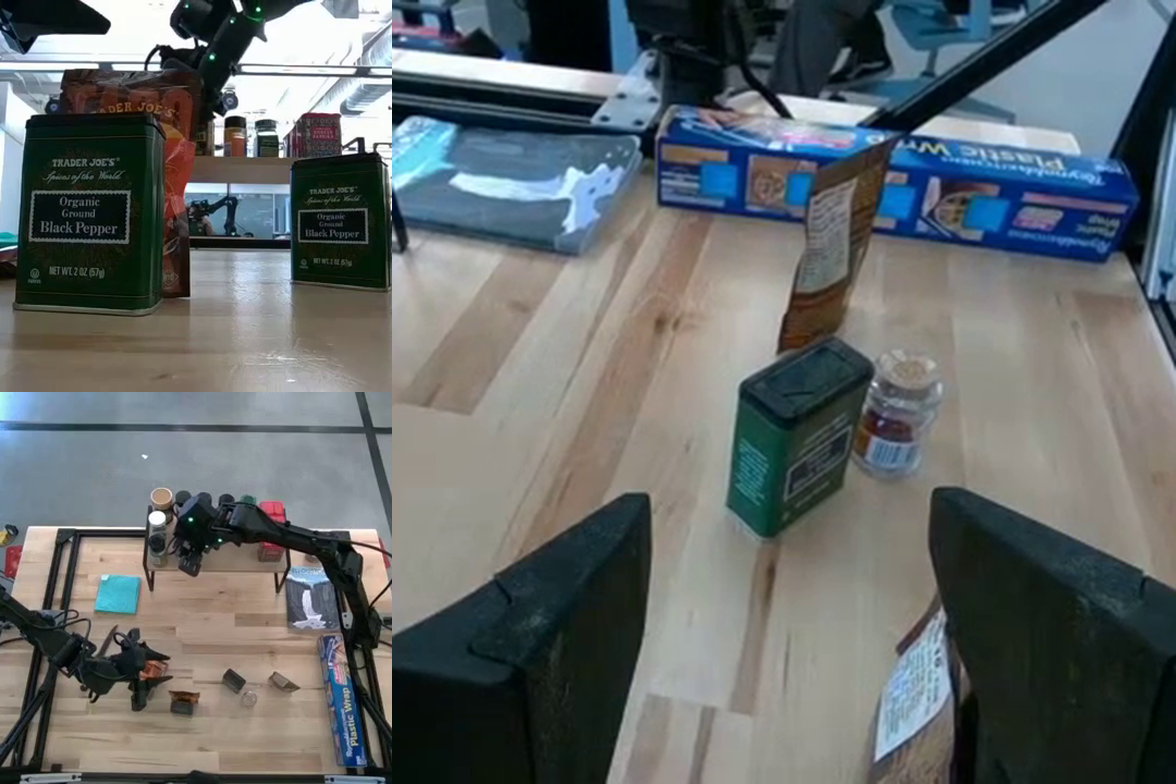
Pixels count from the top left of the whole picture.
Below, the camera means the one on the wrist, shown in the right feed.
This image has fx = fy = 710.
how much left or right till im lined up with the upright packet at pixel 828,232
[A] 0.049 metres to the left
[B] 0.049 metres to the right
B
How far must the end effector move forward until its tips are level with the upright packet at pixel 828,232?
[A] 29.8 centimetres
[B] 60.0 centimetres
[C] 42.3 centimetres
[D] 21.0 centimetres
A
